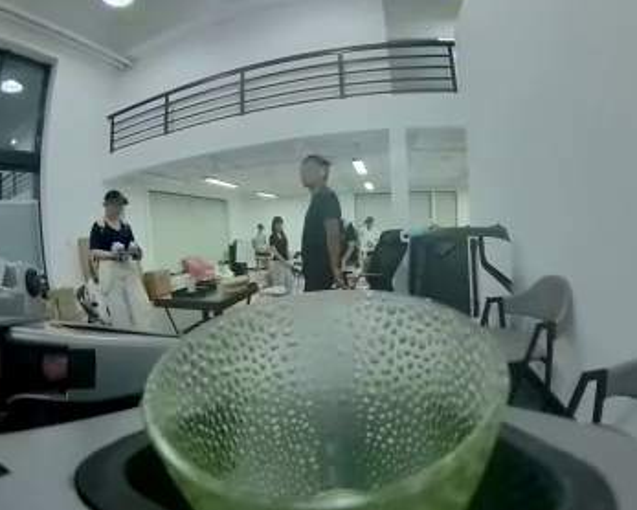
Prompt: Where along the depth axis is the surface at (307, 116), counting from the camera?
Response: Depth: 12 feet.

Prompt: Of the surface at (542, 72) and the surface at (377, 15), which is a longer way from the camera?
Response: the surface at (377, 15)

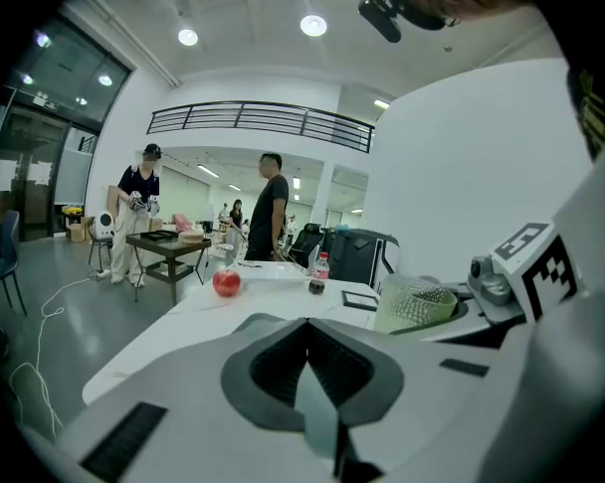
Prompt: Where along the depth axis is the surface at (178, 204), counting from the camera?
Response: Depth: 17 feet.

Prompt: Of the surface at (182, 187) and the surface at (277, 125), which is a longer way from the camera?
Response: the surface at (182, 187)

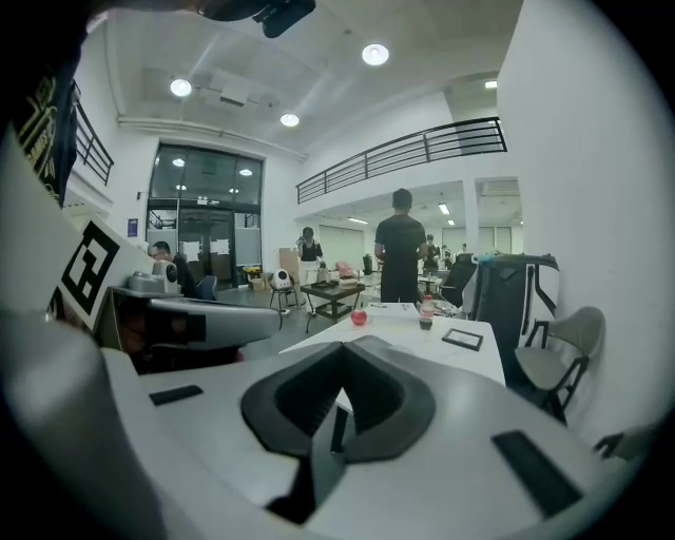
Prompt: Where along the depth axis is the surface at (330, 310), counting from the camera?
Response: Depth: 7 feet.

Prompt: Of the surface at (272, 270) and the surface at (200, 289), which is a longer way from the camera?
Response: the surface at (272, 270)

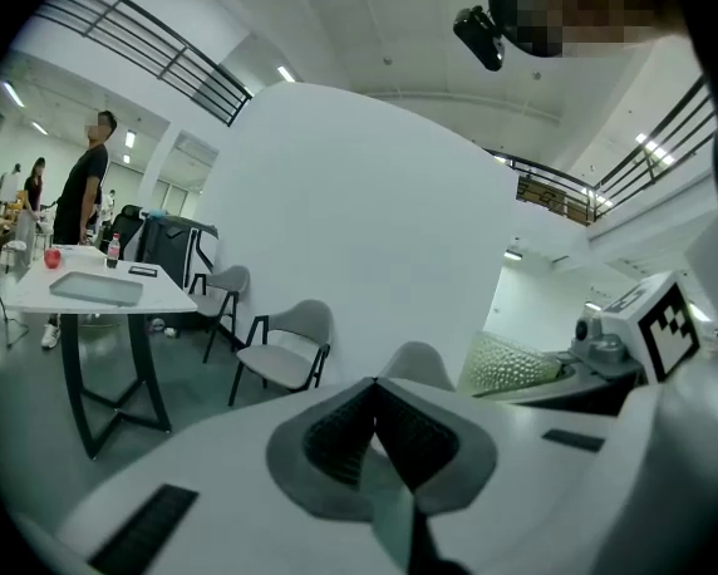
Prompt: Where along the depth axis is the surface at (293, 142), counting from the camera?
Response: Depth: 5 feet.

Prompt: Of the surface at (288, 204) and the surface at (368, 304), which is a longer way from the camera?
Response: the surface at (288, 204)

